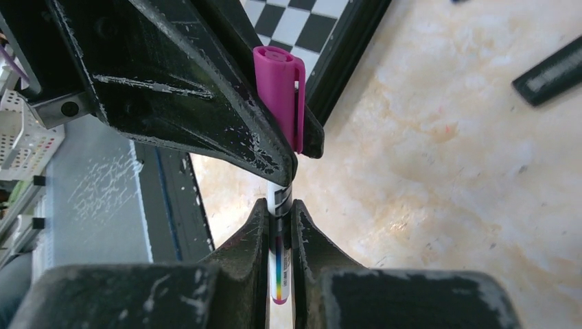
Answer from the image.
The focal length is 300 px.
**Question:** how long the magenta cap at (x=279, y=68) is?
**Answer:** Approximately 3.0 centimeters

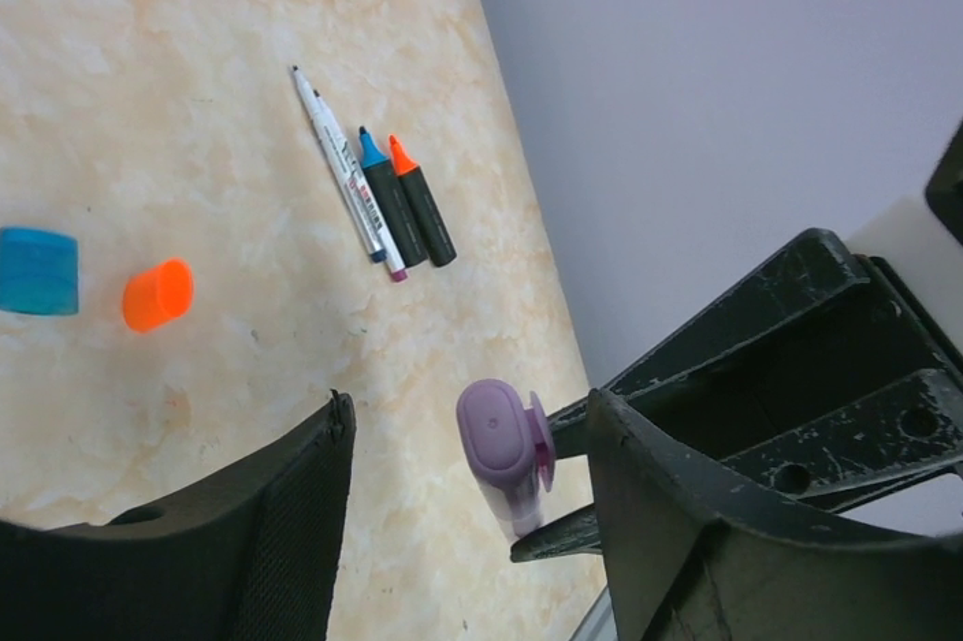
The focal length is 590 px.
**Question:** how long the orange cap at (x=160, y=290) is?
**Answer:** Approximately 3.4 centimeters

